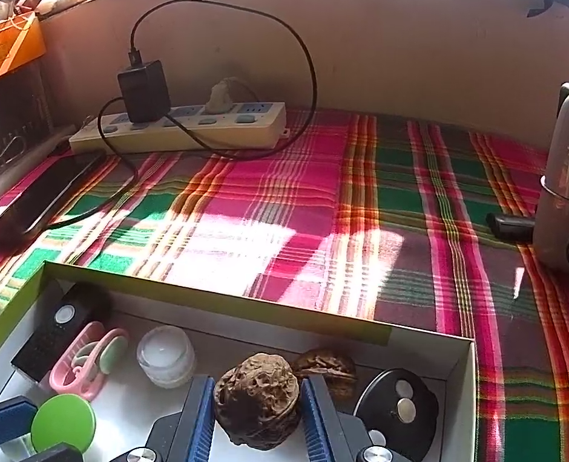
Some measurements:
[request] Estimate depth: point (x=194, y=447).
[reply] around 8 centimeters
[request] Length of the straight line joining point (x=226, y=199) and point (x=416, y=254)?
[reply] around 15 centimeters
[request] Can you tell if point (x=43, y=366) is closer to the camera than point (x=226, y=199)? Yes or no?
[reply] yes
